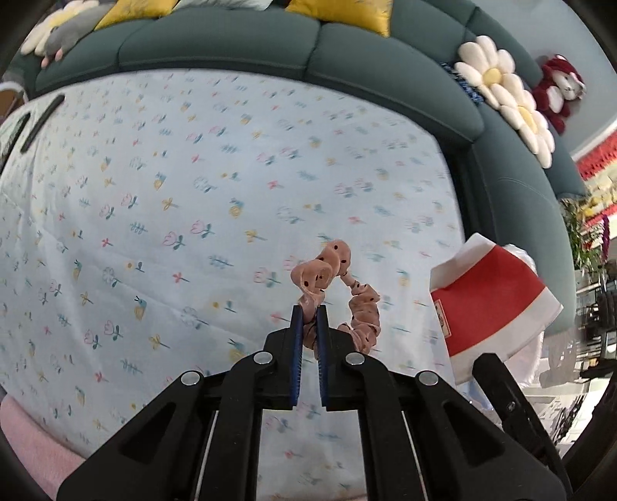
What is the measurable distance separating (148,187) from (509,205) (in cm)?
89.2

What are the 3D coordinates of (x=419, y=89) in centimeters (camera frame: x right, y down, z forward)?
(37.2, -54.5, 60.7)

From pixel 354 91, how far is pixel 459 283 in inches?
28.50

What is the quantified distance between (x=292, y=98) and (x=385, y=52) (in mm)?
622

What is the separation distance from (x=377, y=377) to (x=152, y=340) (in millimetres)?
197

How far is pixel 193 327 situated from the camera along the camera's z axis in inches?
7.29

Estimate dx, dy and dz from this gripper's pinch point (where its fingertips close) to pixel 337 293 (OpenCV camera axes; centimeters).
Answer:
(2.8, 0.8, 10.1)

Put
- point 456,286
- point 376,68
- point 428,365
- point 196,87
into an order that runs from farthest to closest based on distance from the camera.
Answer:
point 376,68, point 196,87, point 428,365, point 456,286

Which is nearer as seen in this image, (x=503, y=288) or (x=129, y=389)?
(x=503, y=288)

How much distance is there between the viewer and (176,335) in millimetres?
178

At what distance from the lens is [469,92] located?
0.693 metres

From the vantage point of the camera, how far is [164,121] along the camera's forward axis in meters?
0.246

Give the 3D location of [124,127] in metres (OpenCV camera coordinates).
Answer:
(-0.264, -0.175, 0.227)

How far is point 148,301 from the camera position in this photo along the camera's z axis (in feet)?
0.590

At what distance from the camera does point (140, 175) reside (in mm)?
215

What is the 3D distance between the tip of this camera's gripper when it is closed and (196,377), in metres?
0.074

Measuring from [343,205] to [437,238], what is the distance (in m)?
0.142

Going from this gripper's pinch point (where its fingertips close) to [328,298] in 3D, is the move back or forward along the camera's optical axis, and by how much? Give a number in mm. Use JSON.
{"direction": "forward", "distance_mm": 97}

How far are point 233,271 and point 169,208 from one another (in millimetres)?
99

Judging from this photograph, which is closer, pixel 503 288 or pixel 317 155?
pixel 503 288

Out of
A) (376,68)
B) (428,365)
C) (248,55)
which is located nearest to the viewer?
(428,365)

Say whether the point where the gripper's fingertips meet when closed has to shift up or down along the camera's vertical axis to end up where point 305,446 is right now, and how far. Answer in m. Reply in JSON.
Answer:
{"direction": "down", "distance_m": 0.155}

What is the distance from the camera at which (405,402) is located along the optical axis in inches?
2.54

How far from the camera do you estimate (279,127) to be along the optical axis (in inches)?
11.24

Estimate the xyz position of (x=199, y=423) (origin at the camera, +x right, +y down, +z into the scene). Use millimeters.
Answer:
(-35, 55, 55)

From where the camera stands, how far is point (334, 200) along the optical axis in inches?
10.51

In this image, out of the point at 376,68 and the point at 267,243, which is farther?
the point at 376,68
